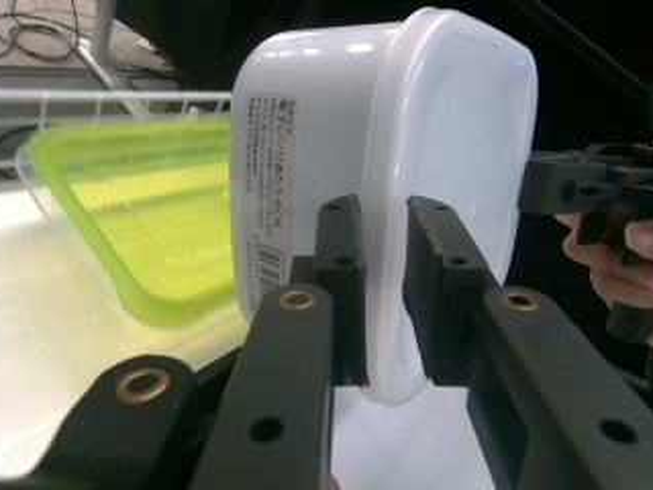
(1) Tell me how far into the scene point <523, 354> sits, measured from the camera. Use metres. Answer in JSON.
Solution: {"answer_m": 0.061}
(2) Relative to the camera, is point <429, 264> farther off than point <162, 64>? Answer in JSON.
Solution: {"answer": false}
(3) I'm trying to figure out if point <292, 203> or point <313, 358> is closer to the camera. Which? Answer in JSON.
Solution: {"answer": "point <313, 358>"}
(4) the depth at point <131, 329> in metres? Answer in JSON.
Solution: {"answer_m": 0.408}
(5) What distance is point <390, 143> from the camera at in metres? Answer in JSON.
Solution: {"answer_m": 0.122}
